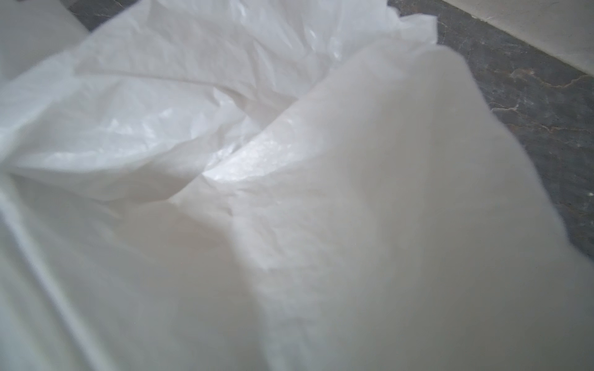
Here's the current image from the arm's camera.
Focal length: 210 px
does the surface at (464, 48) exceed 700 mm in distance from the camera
no
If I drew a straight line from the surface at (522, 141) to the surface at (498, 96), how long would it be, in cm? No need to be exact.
6
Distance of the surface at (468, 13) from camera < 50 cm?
yes
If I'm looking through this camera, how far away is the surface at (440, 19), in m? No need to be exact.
0.31
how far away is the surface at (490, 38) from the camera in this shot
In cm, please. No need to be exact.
30
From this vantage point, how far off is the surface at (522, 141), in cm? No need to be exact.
26
